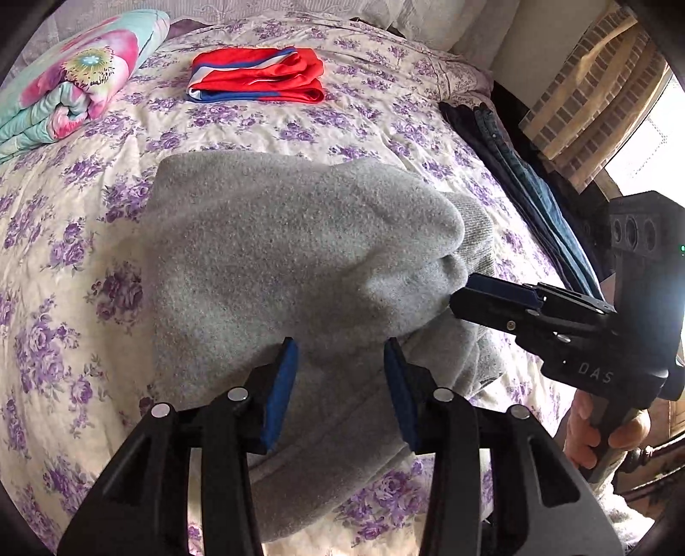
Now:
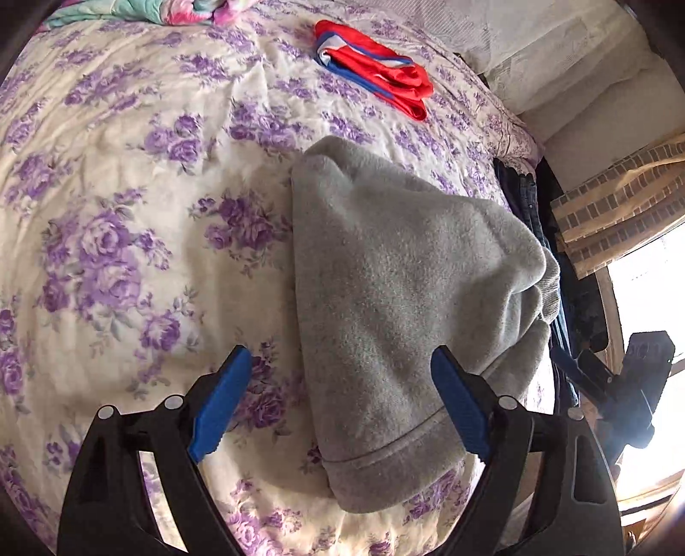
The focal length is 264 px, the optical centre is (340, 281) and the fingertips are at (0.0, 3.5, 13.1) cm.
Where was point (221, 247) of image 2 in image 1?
[108, 318]
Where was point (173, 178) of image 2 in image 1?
[69, 279]
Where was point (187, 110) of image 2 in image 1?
[71, 219]
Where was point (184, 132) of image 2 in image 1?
[70, 239]
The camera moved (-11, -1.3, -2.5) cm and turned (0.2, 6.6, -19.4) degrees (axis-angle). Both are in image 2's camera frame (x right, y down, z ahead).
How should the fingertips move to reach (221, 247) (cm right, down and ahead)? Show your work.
Match in image 1: (108, 318)
Lens distortion: too large to triangulate
Estimated depth ≈ 13.4 cm
Right of the camera ≈ -6.6 cm
Down from the camera ≈ -1.8 cm
From the fingertips = (right, down, depth) − fingertips = (-6.6, -1.8, 13.4) − (0.0, 3.5, 13.1) = (-6.6, -5.3, 0.3) cm
Between the fingers? no
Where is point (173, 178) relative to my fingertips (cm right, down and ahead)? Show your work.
Match in image 1: (69, 279)
Lens distortion: too large to triangulate
Estimated depth ≈ 11.9 cm
Right of the camera ≈ -9.4 cm
Down from the camera ≈ -5.8 cm
From the fingertips = (right, down, depth) − fingertips = (-9.4, -5.8, 11.9) − (0.0, 3.5, 13.1) = (-9.4, -9.3, -1.2) cm
Between the fingers? no
